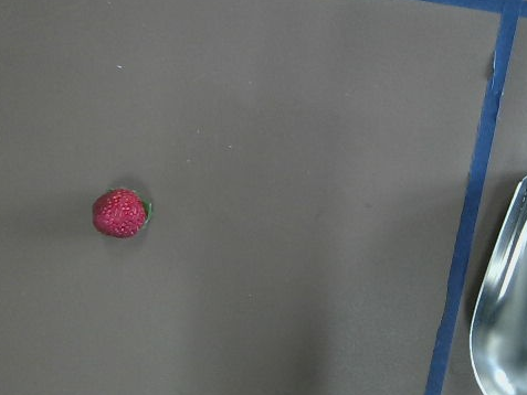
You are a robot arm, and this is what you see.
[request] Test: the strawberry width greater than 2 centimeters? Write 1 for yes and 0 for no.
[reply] 1
